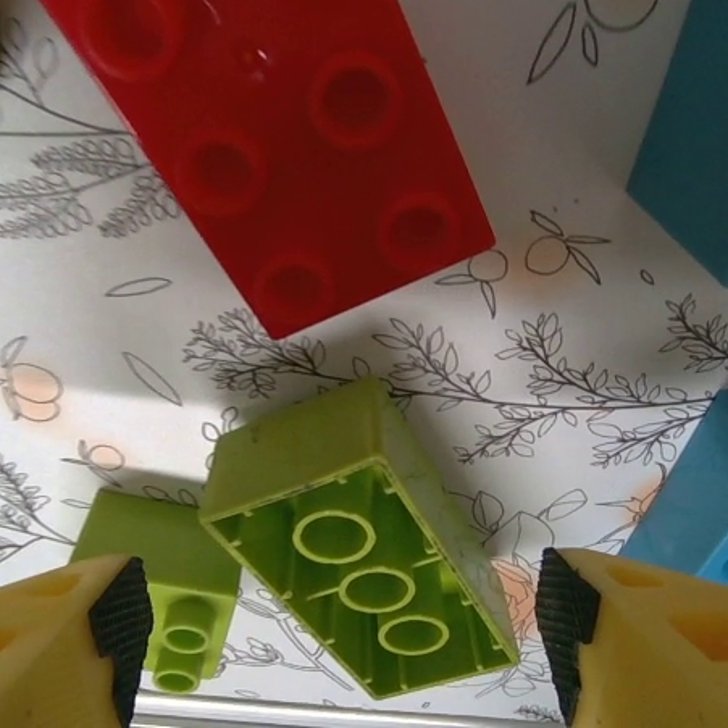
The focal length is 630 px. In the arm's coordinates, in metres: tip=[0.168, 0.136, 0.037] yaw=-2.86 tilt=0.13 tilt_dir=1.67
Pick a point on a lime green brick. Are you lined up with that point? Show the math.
Lime green brick: pixel (325, 497)
Where the gripper would land: (343, 533)
Offset right in the image ~ -0.003 m
Offset up in the image ~ 0.007 m
Image right, in the arm's axes = (cos(yaw), sin(yaw)) = (cos(-2.86), sin(-2.86)) = (-0.961, -0.278)
Image up, in the arm's axes = (-sin(yaw), cos(yaw)) = (0.278, -0.961)
Move = offset right * image right + offset up * image up = -0.003 * (-0.961, -0.278) + 0.007 * (0.278, -0.961) = (0.005, -0.006) m
Goal = tip + move = (0.168, 0.136) + (0.005, -0.006) = (0.173, 0.130) m
Distance to move = sqrt(0.005**2 + (-0.006)**2) = 0.008 m
Lined up (within 0.02 m)? 0.008 < 0.02, so yes
